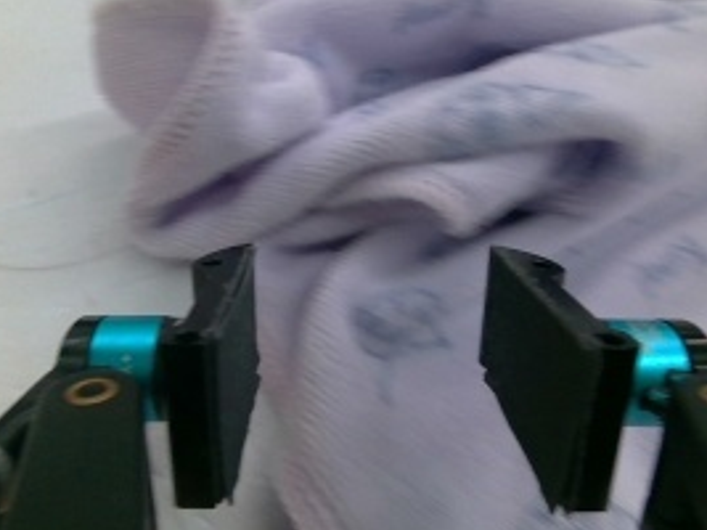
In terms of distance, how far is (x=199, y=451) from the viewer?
7.1cm

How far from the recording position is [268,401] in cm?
10.3

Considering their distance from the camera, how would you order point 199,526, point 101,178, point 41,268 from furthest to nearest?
1. point 101,178
2. point 41,268
3. point 199,526

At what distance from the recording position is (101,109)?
173 millimetres

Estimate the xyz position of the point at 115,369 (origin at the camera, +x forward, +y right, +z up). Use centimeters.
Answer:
(7.3, -3.1, -1.4)

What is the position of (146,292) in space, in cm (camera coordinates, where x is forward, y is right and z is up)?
(13.2, -4.8, -0.6)

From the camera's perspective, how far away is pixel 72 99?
0.17 metres

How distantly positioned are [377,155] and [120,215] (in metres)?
0.07

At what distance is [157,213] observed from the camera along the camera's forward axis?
128 mm

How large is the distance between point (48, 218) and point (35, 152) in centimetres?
2.7

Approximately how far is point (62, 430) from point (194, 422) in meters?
0.02

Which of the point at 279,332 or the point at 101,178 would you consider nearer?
the point at 279,332

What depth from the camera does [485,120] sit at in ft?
0.43

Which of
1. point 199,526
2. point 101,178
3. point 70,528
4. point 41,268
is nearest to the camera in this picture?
point 70,528

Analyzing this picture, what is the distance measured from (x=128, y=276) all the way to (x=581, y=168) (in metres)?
0.11

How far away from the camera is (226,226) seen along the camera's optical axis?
12.4 cm

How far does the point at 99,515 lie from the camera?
0.167 feet

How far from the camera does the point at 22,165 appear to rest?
0.502 feet

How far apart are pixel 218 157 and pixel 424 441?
6.8 cm

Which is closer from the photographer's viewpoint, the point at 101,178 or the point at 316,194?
the point at 316,194

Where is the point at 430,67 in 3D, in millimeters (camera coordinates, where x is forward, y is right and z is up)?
(166, 22, 56)

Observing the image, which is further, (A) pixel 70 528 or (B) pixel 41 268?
(B) pixel 41 268

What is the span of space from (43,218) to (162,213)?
0.131ft
